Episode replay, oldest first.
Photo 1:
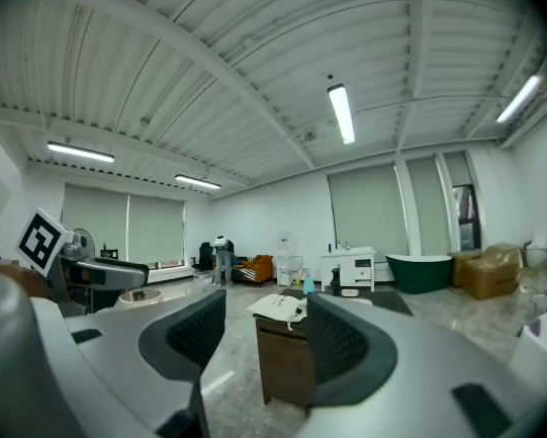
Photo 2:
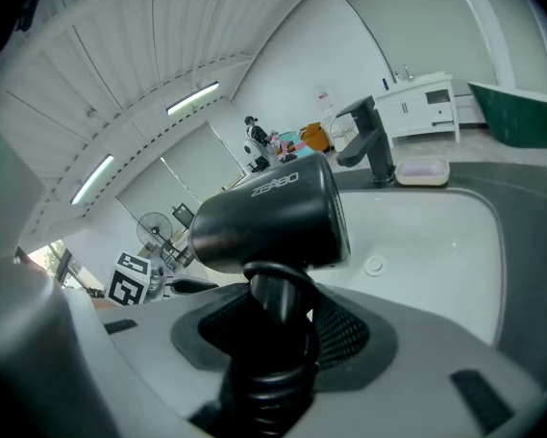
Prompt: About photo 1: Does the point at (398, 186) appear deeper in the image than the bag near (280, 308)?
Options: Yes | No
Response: Yes

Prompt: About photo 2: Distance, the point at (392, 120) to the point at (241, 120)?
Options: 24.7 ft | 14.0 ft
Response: 14.0 ft

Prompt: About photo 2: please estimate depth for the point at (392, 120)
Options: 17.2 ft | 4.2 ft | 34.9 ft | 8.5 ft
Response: 4.2 ft

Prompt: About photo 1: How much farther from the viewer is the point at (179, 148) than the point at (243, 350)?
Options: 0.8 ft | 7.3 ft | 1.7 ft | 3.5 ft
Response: 3.5 ft

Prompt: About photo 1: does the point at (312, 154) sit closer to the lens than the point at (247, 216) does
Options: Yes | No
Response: Yes

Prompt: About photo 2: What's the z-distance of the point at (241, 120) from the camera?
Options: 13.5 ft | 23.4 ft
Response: 13.5 ft

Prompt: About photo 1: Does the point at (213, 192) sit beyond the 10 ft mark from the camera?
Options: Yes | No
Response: Yes

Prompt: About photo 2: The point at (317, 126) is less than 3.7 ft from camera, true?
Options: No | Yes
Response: No

